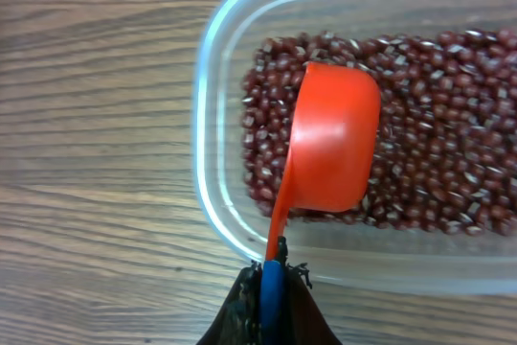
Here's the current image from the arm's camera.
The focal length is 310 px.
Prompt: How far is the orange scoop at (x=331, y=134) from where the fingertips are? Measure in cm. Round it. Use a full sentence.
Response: Measured at the fingertips, my distance to the orange scoop at (x=331, y=134) is 5 centimetres.

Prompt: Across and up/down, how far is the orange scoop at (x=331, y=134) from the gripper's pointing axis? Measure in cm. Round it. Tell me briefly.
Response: Move 2 centimetres right and 4 centimetres up.

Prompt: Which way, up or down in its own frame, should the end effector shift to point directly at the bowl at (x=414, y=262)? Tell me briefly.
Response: Move down.

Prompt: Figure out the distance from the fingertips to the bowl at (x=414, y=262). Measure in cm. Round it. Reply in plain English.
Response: Straight-line range from the fingertips to the bowl at (x=414, y=262): 11 centimetres.

